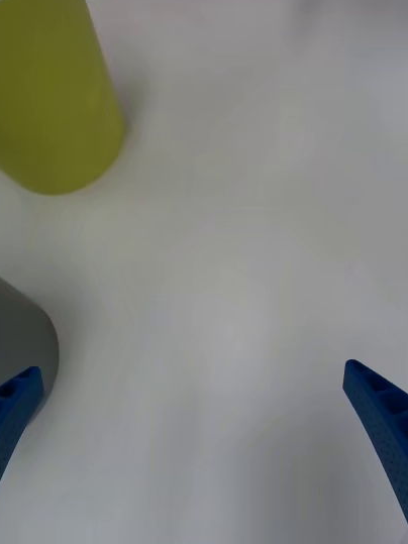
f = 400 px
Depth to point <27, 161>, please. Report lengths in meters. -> 0.391 m.
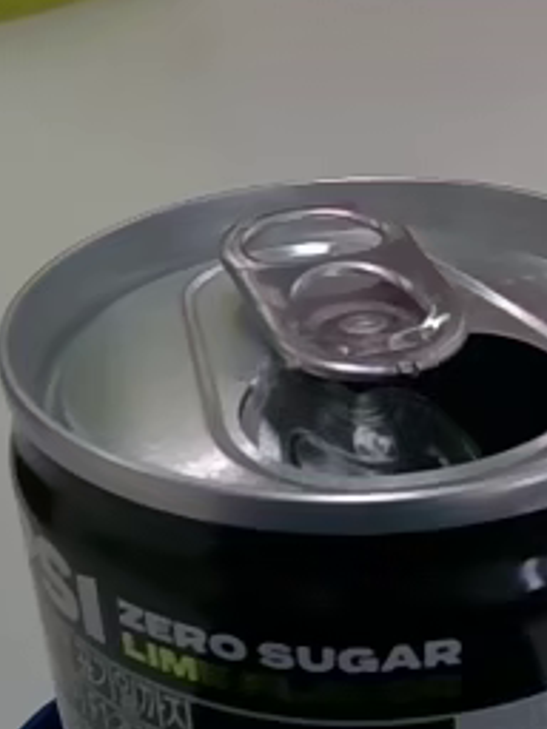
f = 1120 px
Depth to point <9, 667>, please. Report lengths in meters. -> 0.193 m.
